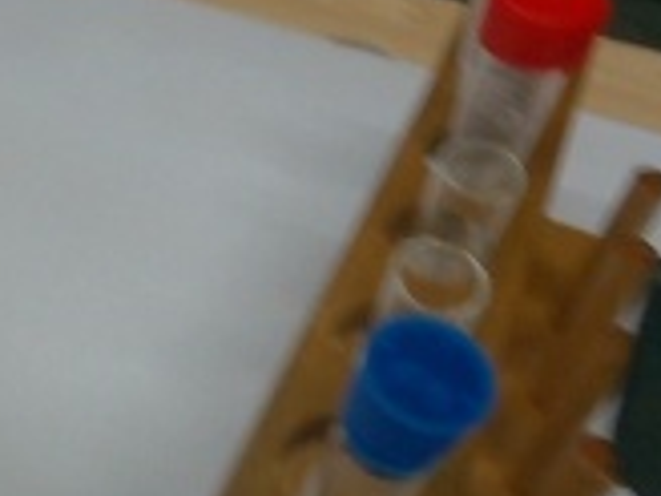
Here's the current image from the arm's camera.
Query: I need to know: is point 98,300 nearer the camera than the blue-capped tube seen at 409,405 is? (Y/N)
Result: N
